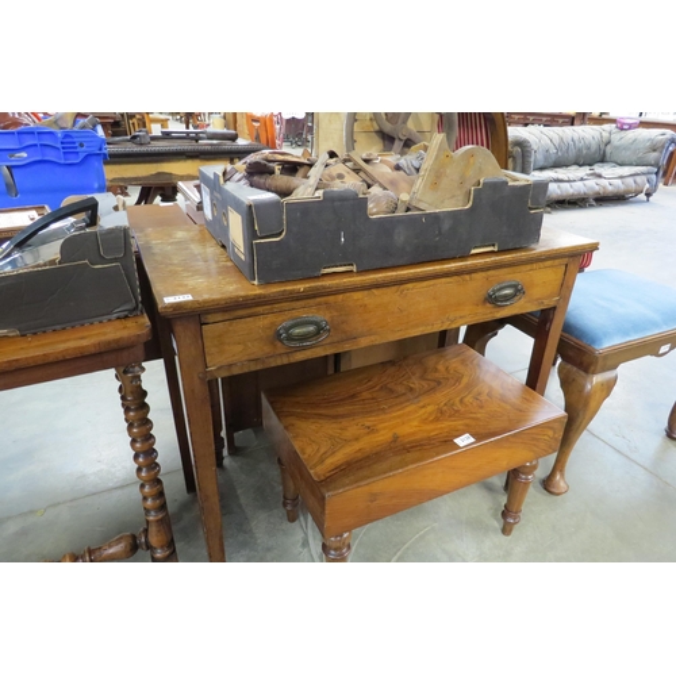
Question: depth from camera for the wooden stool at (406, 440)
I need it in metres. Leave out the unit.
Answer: 1.279

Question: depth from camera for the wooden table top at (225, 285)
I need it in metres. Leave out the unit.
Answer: 1.102

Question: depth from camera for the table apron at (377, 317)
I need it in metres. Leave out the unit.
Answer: 1.219

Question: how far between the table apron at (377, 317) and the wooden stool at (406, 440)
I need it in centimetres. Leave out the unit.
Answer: 26.2

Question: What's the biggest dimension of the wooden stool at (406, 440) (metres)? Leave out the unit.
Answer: 0.602

